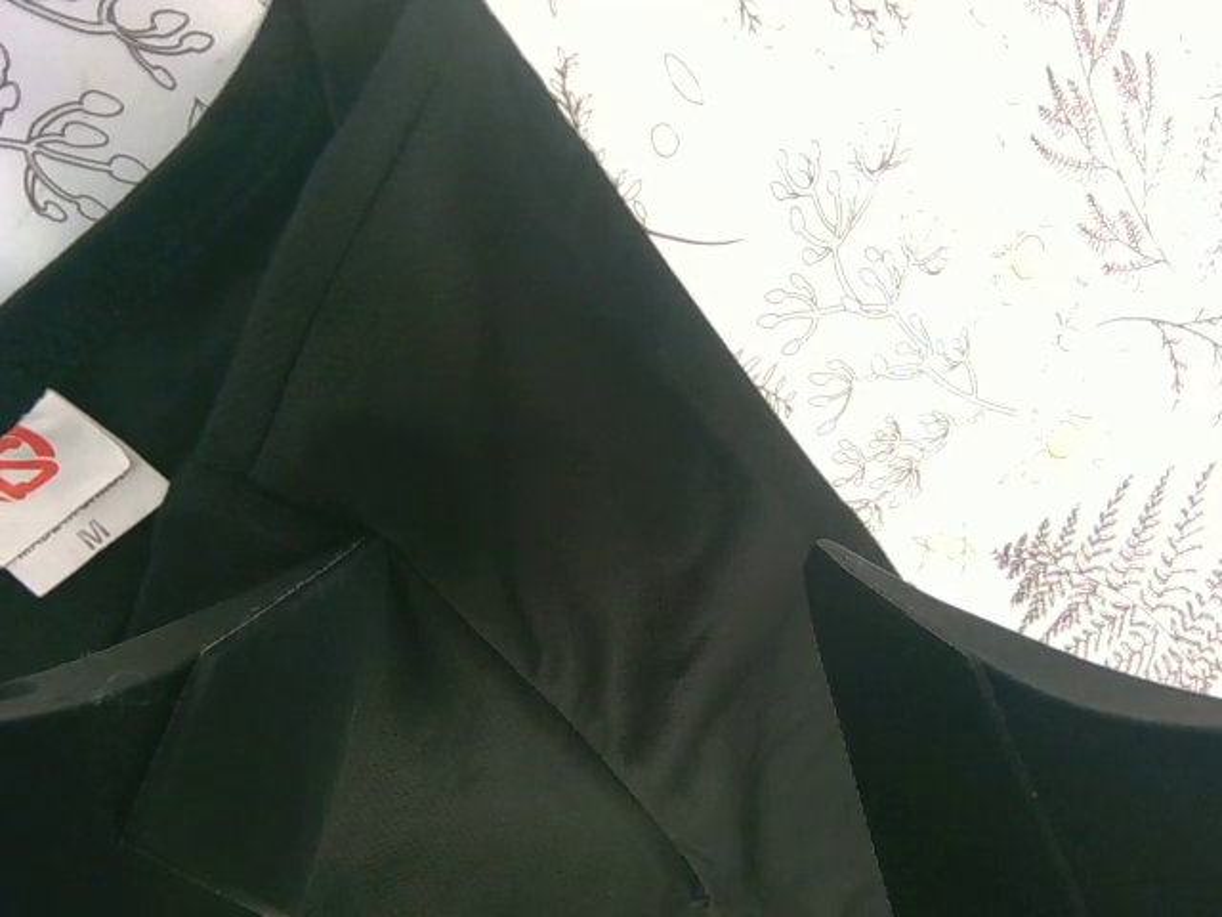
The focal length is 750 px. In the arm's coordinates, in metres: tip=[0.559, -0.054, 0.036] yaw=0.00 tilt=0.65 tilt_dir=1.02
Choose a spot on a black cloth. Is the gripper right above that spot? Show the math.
Black cloth: at (451, 640)
Spot straight below the gripper: (567, 530)
Gap right in the picture ~ -0.026 m
Gap up in the picture ~ -0.023 m
Picture right, in the arm's axes = (cos(yaw), sin(yaw)) = (cos(0.00), sin(0.00)) = (1.000, 0.000)
Picture up, in the arm's axes = (-sin(yaw), cos(yaw)) = (0.000, 1.000)
Move = gap right * picture right + gap up * picture up = -0.026 * (1.000, 0.000) + (-0.023) * (0.000, 1.000) = (-0.026, -0.023) m
Target = tip + move = (0.559, -0.054) + (-0.026, -0.023) = (0.533, -0.077) m
Distance to move = sqrt((-0.026)**2 + (-0.023)**2) = 0.035 m
Lined up (within 0.02 m)? 0.035 >= 0.02, so no
